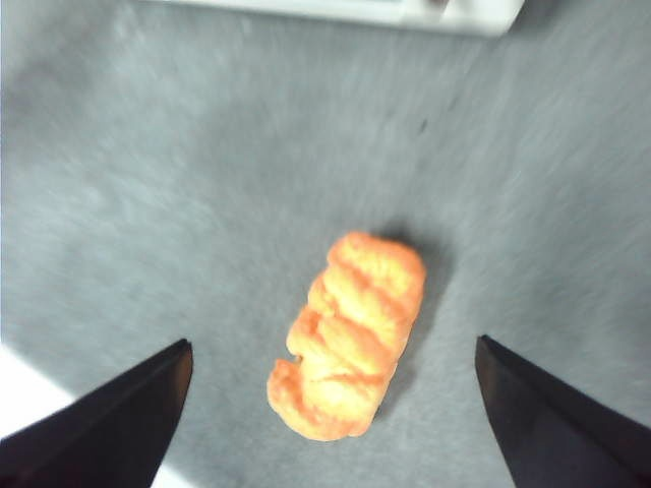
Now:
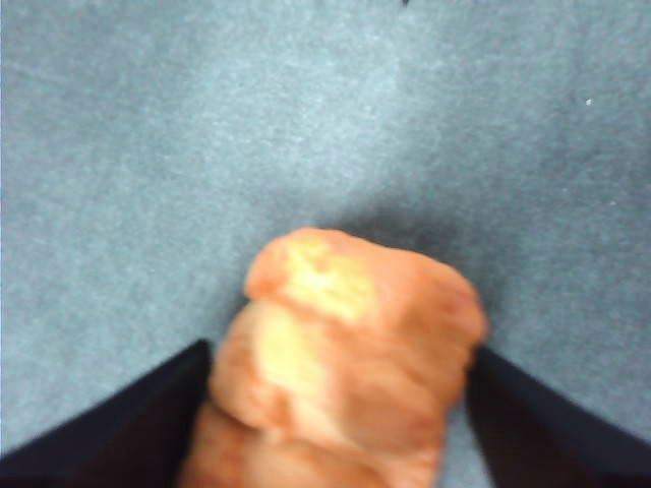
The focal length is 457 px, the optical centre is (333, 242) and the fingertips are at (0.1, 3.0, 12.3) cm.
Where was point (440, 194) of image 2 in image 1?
[432, 223]
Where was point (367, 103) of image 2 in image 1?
[399, 177]
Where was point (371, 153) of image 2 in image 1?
[399, 200]
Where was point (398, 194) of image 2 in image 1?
[410, 222]
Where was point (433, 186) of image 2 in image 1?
[428, 219]
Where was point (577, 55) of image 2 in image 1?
[510, 155]
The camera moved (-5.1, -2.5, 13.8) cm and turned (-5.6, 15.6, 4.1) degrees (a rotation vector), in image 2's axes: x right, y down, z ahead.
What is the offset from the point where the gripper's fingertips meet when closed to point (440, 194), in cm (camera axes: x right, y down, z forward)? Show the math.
Same point in image 1: (432, 223)
Lens distortion: small
Corrected for the turn = (432, 223) rotated by (5.6, -15.6, -4.1) degrees = (303, 176)
Disparity in x = 303 - 440 = -137 px
Pixels from centre = 303 - 333 = -30 px
Depth = (focal length · move right - pixels from centre · move ahead) / disparity = (457 · (-5.1) - (-30) · 13.8) / (-137) = (-2330.7 - (-414)) / (-137) = -1916.7 / (-137) = 14.0 cm
Right of the camera = (x - centre x) · depth / focal length = (440 - 333) · 14.0 / 457 = 3.3 cm
Down from the camera = (y - centre y) · depth / focal length = (194 - 242) · 14.0 / 457 = -1.5 cm
Offset = (right, down, depth) - fingertips = (3.3, -1.5, 14.0) - (0.1, 3.0, 12.3) = (3.2, -4.5, 1.7) cm
Between the fingers? no
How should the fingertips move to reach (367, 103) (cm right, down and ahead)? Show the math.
Same point in image 1: (399, 177)
Lens distortion: small
Corrected for the turn = (399, 177) rotated by (5.6, -15.6, -4.1) degrees = (267, 130)
Disparity in x = 267 - 367 = -100 px
Pixels from centre = 267 - 333 = -66 px
Depth = (focal length · move right - pixels from centre · move ahead) / disparity = (457 · (-5.1) - (-66) · 13.8) / (-100) = (-2330.7 - (-910.8)) / (-100) = -1419.9 / (-100) = 14.2 cm
Right of the camera = (x - centre x) · depth / focal length = (367 - 333) · 14.2 / 457 = 1.1 cm
Down from the camera = (y - centre y) · depth / focal length = (103 - 242) · 14.2 / 457 = -4.3 cm
Offset = (right, down, depth) - fingertips = (1.1, -4.3, 14.2) - (0.1, 3.0, 12.3) = (1.0, -7.3, 1.9) cm
Between the fingers? no
